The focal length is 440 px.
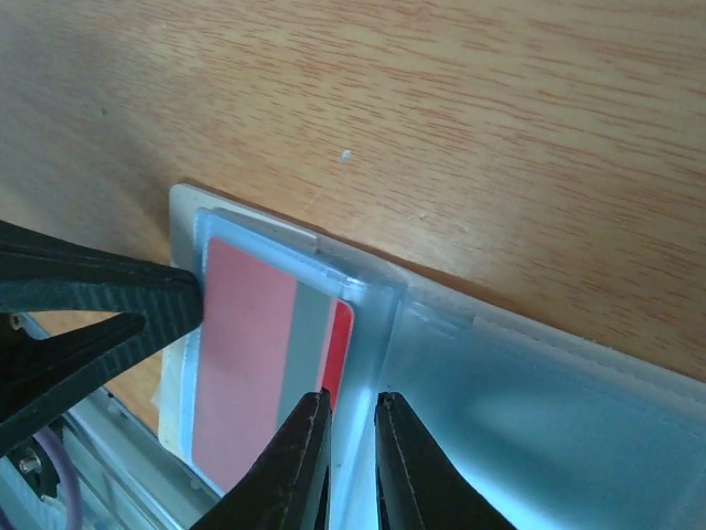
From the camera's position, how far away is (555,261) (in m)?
0.082

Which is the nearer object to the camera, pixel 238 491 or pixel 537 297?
pixel 238 491

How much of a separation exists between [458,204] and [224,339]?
0.081 metres

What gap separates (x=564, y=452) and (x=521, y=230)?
4.5cm

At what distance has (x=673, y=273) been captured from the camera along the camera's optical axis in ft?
0.237

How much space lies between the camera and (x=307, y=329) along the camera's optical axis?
0.110 metres

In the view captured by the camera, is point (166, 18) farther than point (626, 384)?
Yes

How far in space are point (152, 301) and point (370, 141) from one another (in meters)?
0.077

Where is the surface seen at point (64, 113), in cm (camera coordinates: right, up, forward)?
(-11.0, 5.8, 16.6)

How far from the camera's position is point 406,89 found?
0.090 m

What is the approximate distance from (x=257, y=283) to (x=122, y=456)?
15.9 centimetres

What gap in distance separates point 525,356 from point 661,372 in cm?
2.2

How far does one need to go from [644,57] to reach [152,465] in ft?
0.783

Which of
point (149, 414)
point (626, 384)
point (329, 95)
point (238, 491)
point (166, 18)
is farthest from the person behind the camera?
point (149, 414)

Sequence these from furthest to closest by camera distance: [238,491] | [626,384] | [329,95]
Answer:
[329,95]
[626,384]
[238,491]

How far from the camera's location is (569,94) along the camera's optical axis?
0.244 ft

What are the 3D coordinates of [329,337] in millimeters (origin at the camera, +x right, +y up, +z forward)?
(-5, -18, 106)

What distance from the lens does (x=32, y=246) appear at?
0.116 m

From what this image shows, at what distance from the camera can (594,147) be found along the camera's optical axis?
0.074 m

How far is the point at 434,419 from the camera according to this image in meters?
0.100

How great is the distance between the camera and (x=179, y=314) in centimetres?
13.0

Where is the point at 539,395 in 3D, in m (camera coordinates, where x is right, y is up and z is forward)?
(0.038, -0.027, 0.086)

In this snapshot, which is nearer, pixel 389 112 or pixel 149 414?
pixel 389 112
